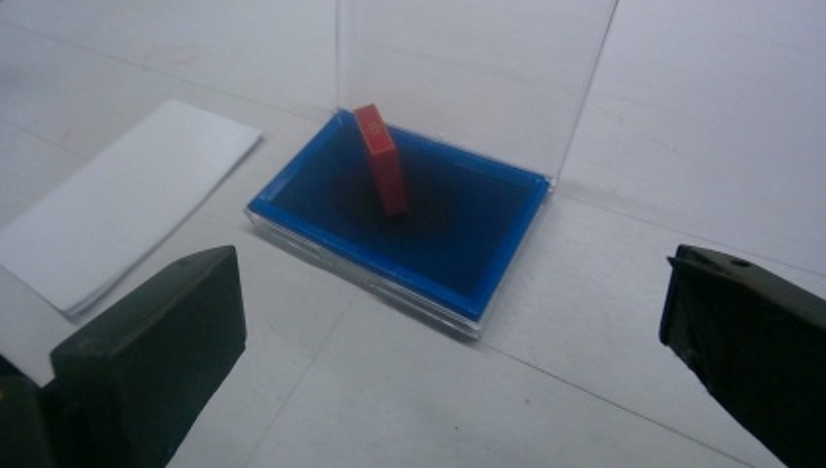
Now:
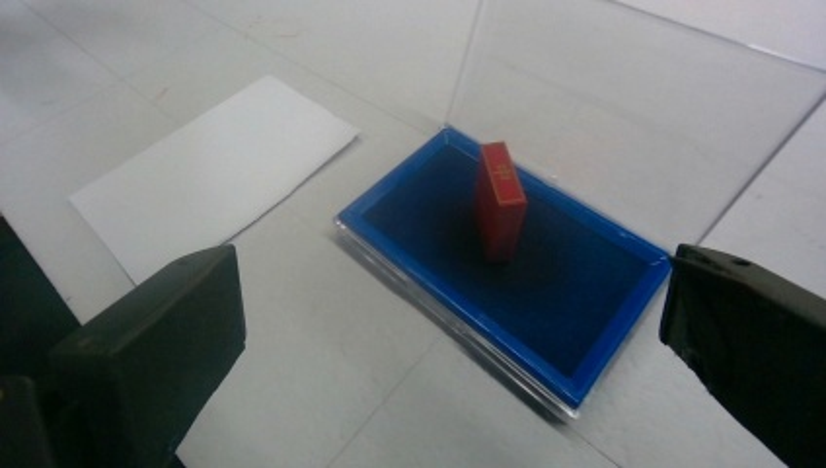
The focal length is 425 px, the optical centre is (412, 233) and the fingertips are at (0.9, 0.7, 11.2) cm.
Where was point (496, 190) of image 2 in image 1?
[369, 144]
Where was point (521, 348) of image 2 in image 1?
[428, 284]
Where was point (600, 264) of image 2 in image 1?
[486, 197]
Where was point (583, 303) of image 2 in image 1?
[474, 233]
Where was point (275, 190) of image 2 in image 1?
[189, 199]
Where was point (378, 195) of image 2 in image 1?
[284, 181]
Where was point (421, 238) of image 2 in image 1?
[328, 210]
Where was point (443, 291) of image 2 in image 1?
[356, 252]
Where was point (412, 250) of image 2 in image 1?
[321, 223]
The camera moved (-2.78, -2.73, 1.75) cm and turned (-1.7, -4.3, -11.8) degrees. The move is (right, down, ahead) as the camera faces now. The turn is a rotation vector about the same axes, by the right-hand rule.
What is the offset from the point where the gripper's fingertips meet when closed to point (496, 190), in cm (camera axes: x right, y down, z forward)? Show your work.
In image 1: (369, 144)
Lens distortion: small
With the camera's turn undone = (369, 144) rotated by (1.7, 4.3, 11.8) degrees = (421, 127)
Disparity in x = 421 - 496 = -75 px
Pixels from centre = 421 - 412 = 9 px
Depth = (focal length * move right - pixels from centre * move ahead) / disparity = (425 * (-2.78) - 9 * 1.75) / (-75) = (-1181.5 - 15.75) / (-75) = -1197.25 / (-75) = 16.0 cm
Right of the camera = (x - centre x) * depth / focal length = (496 - 412) * 16.0 / 425 = 3.2 cm
Down from the camera = (y - centre y) * depth / focal length = (190 - 233) * 16.0 / 425 = -1.6 cm
From the fingertips = (right, down, depth) - fingertips = (3.2, -1.6, 16.0) - (0.9, 0.7, 11.2) = (2.3, -2.3, 4.8) cm
Would closing now pinch that exact spot? no
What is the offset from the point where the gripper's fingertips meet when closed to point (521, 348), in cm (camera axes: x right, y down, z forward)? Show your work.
In image 1: (428, 284)
Lens distortion: small
With the camera's turn undone = (428, 284) rotated by (1.7, 4.3, 11.8) degrees = (450, 277)
Disparity in x = 450 - 521 = -71 px
Pixels from centre = 450 - 412 = 38 px
Depth = (focal length * move right - pixels from centre * move ahead) / disparity = (425 * (-2.78) - 38 * 1.75) / (-71) = (-1181.5 - 66.5) / (-71) = -1248 / (-71) = 17.6 cm
Right of the camera = (x - centre x) * depth / focal length = (521 - 412) * 17.6 / 425 = 4.5 cm
Down from the camera = (y - centre y) * depth / focal length = (348 - 233) * 17.6 / 425 = 4.8 cm
From the fingertips = (right, down, depth) - fingertips = (4.5, 4.8, 17.6) - (0.9, 0.7, 11.2) = (3.6, 4.1, 6.4) cm
Would closing now pinch that exact spot? no
